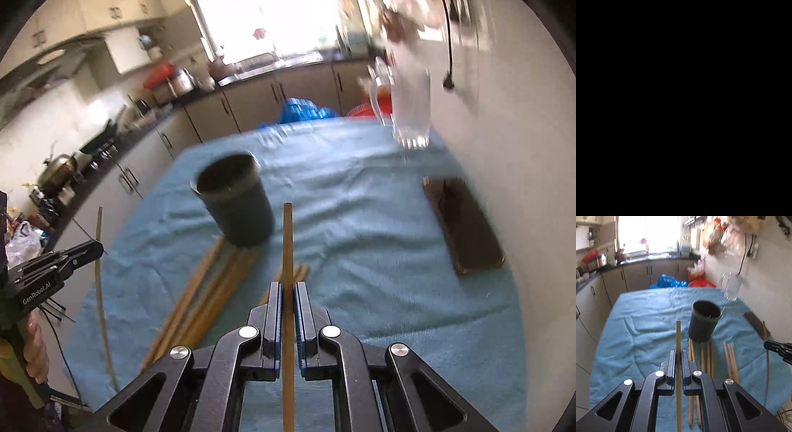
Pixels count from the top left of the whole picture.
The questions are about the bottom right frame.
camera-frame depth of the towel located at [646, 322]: 34.9cm
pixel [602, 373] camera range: 18.8cm
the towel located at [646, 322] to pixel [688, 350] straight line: 18.1cm
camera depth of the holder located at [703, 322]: 25.0cm
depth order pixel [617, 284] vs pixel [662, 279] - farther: Pixel [617, 284]
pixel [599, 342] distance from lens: 25.6cm
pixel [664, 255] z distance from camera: 127.6cm
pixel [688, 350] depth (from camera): 28.3cm
